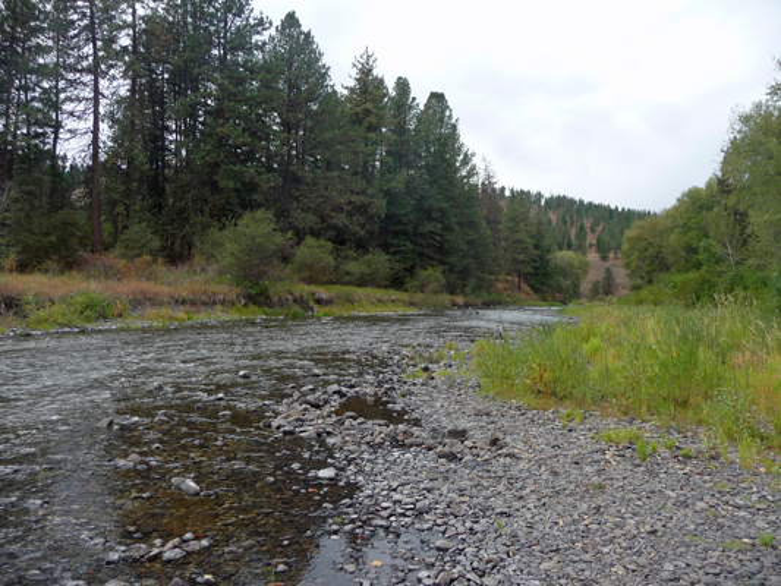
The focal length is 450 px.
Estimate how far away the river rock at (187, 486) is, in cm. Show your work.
Opposite edges: (171, 480), (201, 491)
True size: about 36.6 cm
Apparent size = sqrt((201 - 171)^2 + (491 - 480)^2) = 32 px
Distance from the camera = focal length * true size / apparent size = 450 * 36.6 / 32 = 514.7 cm
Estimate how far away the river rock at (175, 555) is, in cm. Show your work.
Opposite edges: (161, 559), (185, 551)
True size: about 22.1 cm
Apparent size = sqrt((185 - 161)^2 + (559 - 551)^2) = 25 px
Distance from the camera = focal length * true size / apparent size = 450 * 22.1 / 25 = 397.8 cm
